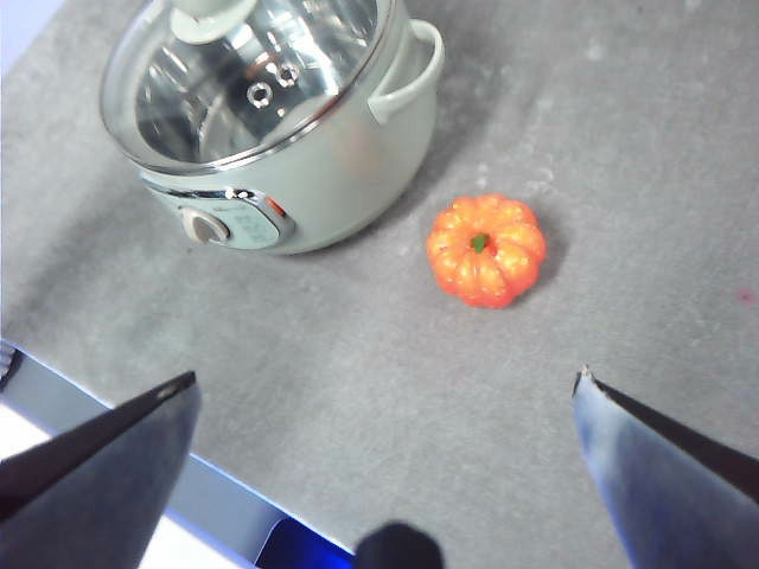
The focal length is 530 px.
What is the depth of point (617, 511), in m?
0.11
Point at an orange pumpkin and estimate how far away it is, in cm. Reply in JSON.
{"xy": [486, 243], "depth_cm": 35.8}
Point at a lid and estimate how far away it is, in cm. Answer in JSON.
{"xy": [211, 82], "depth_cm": 49.6}
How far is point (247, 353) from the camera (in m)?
0.44
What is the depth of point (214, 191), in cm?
36.2
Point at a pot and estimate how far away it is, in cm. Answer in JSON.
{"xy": [275, 119], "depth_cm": 51.2}
